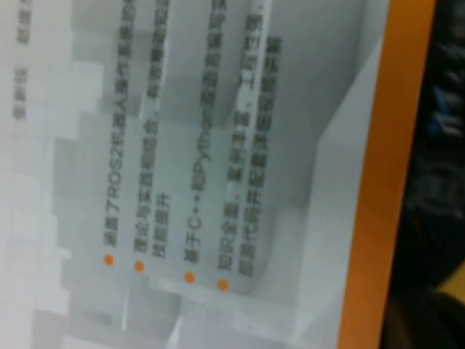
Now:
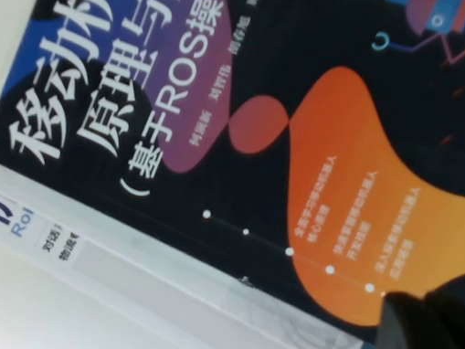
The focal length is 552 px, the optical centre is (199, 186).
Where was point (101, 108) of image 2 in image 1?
out of view
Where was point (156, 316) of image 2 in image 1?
out of view
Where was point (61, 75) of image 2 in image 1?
out of view
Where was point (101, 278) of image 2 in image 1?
out of view
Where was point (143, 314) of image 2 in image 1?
out of view
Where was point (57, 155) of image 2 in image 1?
out of view
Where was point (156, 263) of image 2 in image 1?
out of view
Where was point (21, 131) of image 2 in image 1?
out of view
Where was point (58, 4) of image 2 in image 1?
out of view
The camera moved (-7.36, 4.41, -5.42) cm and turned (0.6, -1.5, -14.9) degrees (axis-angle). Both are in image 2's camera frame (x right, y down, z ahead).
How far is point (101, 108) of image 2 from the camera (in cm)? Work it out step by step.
Same point in image 1: out of view, so can't triangulate
Depth ≈ 24.7 cm
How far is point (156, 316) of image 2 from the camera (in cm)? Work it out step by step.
Same point in image 1: out of view, so can't triangulate
Depth ≈ 25.8 cm
